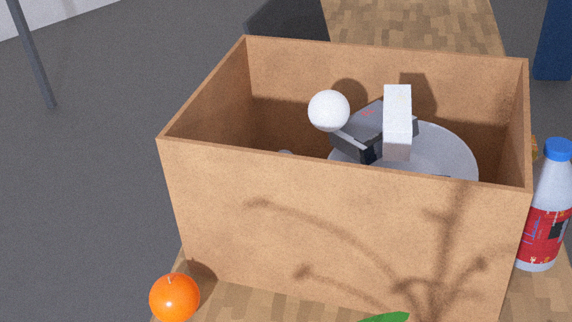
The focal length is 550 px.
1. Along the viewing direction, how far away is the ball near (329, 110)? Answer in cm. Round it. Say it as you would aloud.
Sixty-seven centimetres.
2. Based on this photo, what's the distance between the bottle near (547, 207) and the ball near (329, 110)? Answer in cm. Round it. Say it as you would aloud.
Twenty-seven centimetres.
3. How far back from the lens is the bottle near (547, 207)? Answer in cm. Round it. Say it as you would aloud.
Sixty-three centimetres.
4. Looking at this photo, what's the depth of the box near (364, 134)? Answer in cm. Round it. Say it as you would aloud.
Sixty-eight centimetres.
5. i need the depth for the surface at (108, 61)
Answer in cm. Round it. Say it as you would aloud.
Two hundred eighty centimetres.
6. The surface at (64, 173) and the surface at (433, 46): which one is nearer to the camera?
The surface at (433, 46).
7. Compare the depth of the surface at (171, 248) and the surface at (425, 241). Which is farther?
The surface at (171, 248).
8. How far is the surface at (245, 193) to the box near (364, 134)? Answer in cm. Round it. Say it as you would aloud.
Seventeen centimetres.
